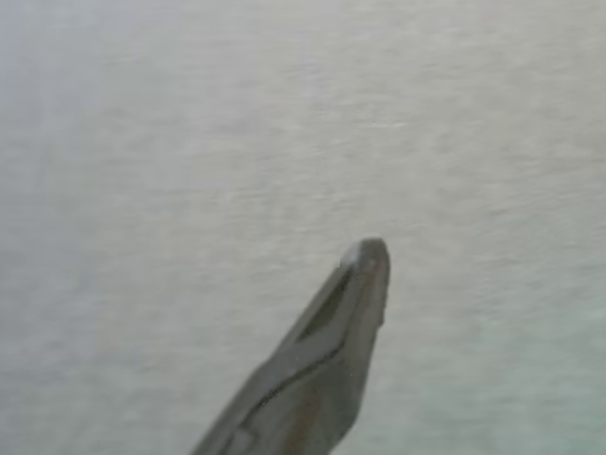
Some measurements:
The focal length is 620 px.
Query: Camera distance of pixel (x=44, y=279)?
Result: 9.4 inches.
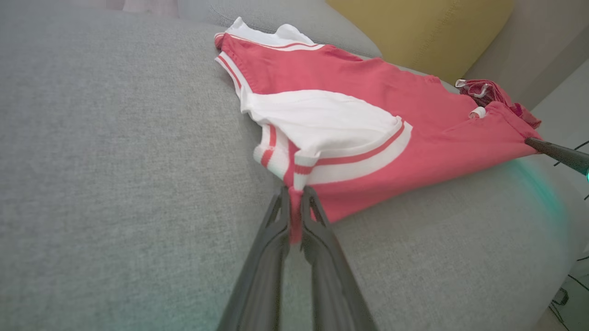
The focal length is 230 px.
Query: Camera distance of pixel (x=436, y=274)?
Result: 5.9 inches.
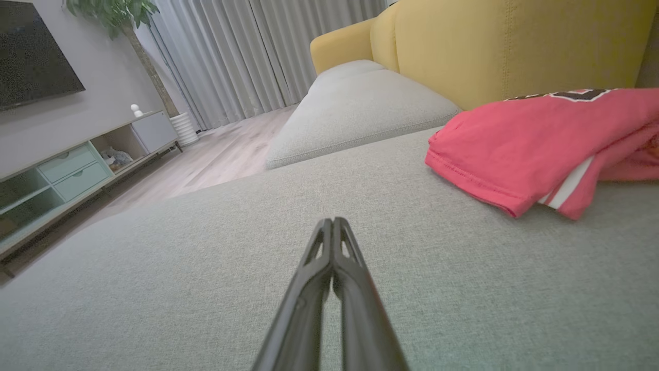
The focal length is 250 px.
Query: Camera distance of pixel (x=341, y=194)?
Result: 12.1 inches.
